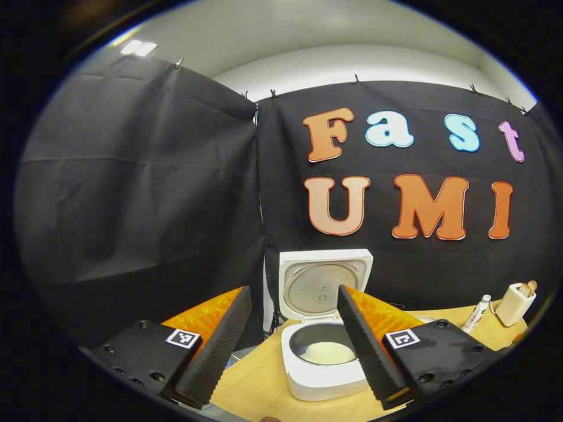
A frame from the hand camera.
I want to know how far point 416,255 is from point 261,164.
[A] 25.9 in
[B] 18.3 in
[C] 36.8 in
[C]
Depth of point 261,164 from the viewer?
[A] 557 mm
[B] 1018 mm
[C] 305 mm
[B]
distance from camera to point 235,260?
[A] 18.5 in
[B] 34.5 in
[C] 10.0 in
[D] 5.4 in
[B]
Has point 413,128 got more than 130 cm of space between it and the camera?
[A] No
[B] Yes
[A]
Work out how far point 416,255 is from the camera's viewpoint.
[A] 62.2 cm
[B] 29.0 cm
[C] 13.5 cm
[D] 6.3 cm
[A]
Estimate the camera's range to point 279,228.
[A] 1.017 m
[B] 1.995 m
[A]
